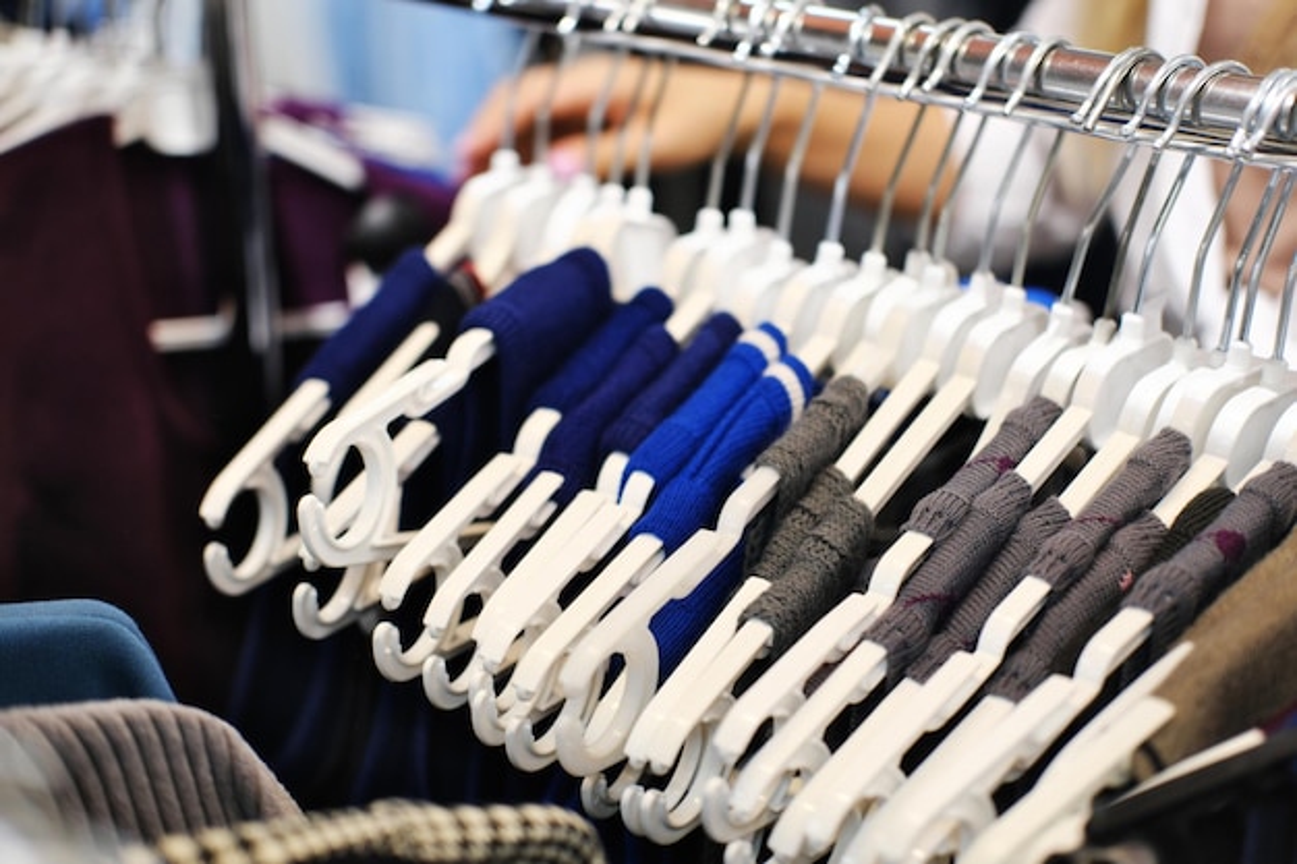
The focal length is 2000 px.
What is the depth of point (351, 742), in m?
0.71
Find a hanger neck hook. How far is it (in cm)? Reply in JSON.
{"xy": [1179, 181], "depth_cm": 62.0}
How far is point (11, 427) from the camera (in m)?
0.75
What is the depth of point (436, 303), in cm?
70.1
